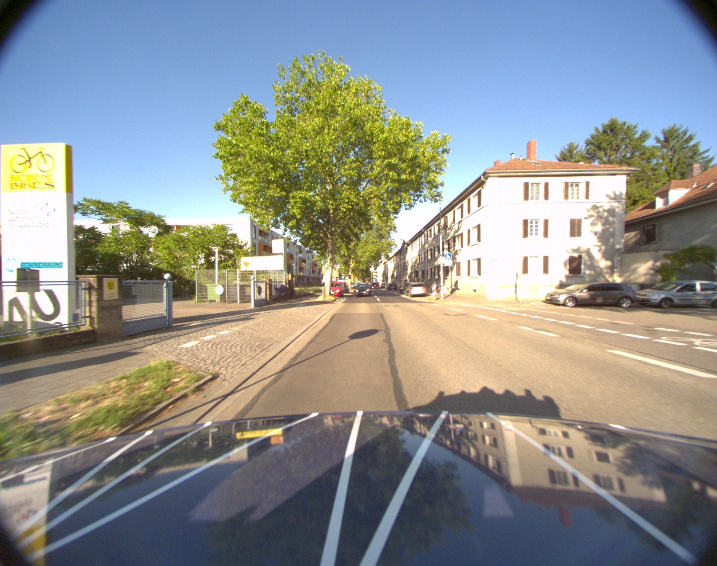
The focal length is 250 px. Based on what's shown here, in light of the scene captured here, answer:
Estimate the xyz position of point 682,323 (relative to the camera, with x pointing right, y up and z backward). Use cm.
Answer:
(1203, -140, -938)

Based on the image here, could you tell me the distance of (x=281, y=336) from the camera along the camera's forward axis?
7534 mm

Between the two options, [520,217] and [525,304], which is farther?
[520,217]

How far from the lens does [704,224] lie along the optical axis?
18153mm

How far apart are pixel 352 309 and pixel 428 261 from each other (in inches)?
1020

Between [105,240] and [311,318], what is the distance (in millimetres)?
25677

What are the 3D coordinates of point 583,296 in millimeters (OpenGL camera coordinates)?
(13311, -643, -14965)

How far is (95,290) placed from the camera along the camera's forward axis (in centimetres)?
587

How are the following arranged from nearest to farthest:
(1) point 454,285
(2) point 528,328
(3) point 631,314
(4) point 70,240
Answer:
(4) point 70,240
(2) point 528,328
(3) point 631,314
(1) point 454,285

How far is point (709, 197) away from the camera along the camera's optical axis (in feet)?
58.0

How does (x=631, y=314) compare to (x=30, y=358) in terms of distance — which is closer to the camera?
(x=30, y=358)

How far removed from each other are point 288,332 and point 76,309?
489 cm

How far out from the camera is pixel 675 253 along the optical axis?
662 inches

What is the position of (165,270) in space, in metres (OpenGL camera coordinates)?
(-17.19, 1.31, -22.29)

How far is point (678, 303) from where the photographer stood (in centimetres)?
1397

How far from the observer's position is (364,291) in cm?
2702

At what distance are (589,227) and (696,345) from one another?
16.8m

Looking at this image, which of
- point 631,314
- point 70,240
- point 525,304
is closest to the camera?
point 70,240

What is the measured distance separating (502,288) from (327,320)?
1518 cm

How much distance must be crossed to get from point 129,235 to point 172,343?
25977 millimetres

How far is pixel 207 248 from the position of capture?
68.7 feet

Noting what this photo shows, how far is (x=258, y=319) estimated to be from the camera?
1056 centimetres

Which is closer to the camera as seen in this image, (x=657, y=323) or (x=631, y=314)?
(x=657, y=323)
